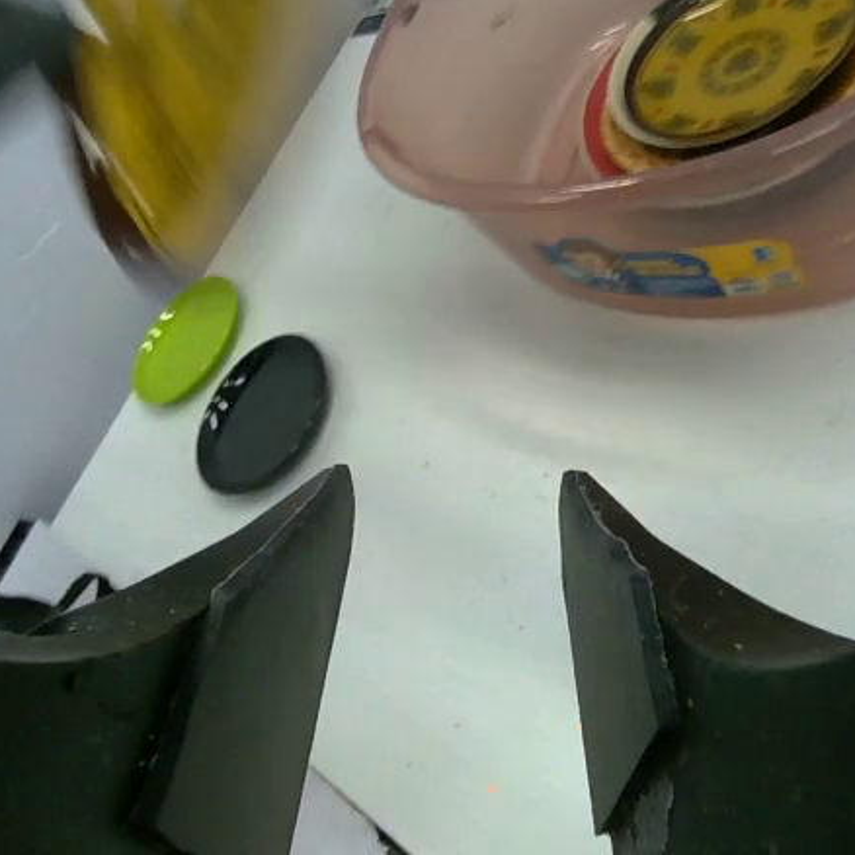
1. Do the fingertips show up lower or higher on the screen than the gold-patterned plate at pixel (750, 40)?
lower
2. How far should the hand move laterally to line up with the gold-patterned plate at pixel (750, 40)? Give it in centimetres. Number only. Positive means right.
16.7
